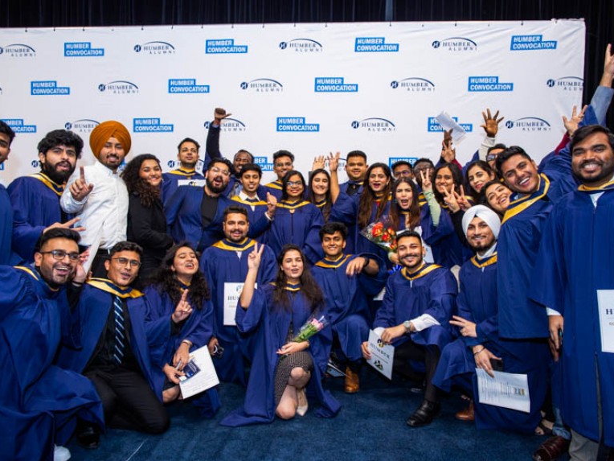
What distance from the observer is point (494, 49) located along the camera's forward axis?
7.10m

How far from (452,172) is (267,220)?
1883mm

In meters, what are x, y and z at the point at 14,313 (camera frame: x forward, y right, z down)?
(3.09, -1.78, 0.50)

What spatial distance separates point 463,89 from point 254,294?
4.71 meters

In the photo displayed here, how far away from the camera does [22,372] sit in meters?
3.11

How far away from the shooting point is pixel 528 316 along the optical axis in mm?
3369

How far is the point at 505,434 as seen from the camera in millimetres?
3759

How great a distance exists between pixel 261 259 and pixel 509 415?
99.0 inches

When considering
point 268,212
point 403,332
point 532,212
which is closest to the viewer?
point 532,212

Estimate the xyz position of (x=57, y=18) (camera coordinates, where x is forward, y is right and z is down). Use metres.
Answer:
(8.10, -3.98, -3.38)

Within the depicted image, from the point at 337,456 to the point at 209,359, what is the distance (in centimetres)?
121

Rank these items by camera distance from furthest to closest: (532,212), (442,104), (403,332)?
(442,104)
(403,332)
(532,212)

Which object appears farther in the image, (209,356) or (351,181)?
(351,181)

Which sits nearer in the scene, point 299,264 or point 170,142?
point 299,264

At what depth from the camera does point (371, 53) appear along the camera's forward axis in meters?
7.22

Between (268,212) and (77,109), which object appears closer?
(268,212)

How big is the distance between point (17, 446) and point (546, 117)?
7.04 meters

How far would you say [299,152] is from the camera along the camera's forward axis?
24.1 feet

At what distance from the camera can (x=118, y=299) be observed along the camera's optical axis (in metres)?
3.94

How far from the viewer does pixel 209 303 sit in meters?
4.43

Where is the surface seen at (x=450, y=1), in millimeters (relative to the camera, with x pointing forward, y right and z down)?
(7557, 2135, -3410)

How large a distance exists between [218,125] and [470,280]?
360cm

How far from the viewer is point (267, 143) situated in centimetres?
737
